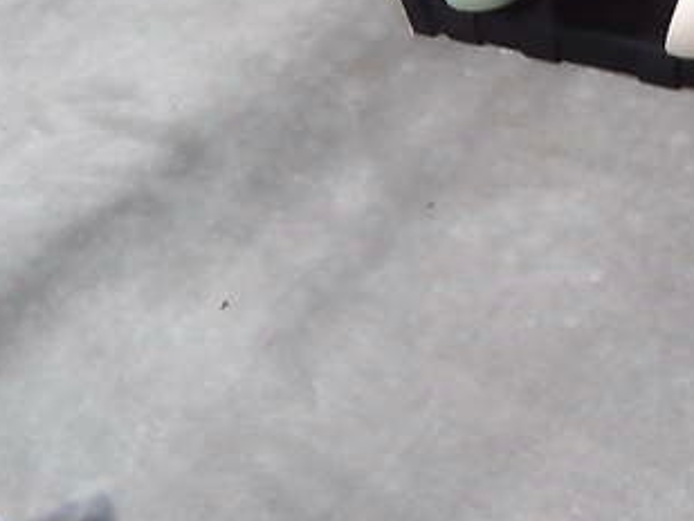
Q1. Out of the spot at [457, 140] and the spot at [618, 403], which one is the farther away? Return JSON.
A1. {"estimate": "spot at [457, 140]"}

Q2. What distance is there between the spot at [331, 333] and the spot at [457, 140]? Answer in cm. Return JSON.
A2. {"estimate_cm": 13.5}

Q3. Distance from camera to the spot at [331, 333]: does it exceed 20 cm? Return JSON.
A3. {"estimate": true}

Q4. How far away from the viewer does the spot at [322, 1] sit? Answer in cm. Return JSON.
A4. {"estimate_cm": 69.4}

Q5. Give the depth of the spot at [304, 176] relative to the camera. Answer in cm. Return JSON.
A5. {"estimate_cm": 59.2}

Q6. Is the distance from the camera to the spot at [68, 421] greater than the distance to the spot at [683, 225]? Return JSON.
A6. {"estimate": true}

